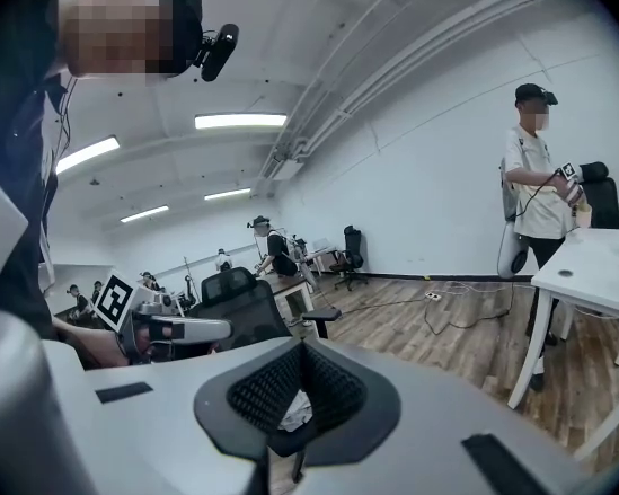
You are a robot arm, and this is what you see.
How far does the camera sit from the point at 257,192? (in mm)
5568 mm

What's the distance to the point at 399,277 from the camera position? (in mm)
2719 mm

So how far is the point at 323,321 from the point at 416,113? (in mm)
2690 mm

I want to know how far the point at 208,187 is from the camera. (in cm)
423 cm

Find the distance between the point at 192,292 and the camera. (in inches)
174 in

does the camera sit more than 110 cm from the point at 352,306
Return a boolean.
true

